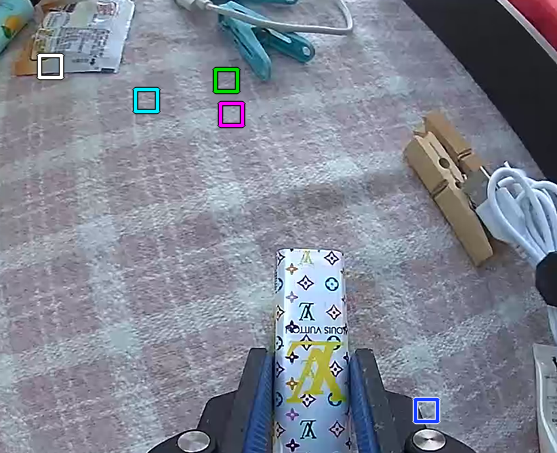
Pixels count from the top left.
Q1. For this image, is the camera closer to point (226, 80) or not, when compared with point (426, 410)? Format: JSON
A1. {"result": false}

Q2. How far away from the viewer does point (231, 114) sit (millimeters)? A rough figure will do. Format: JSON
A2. {"result_mm": 174}

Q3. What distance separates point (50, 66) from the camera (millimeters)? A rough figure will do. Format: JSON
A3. {"result_mm": 174}

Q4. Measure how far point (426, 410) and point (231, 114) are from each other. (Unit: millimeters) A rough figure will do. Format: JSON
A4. {"result_mm": 140}

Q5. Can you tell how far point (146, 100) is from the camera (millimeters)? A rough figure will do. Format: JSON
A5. {"result_mm": 173}

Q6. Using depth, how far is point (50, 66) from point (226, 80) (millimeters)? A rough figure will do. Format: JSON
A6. {"result_mm": 91}

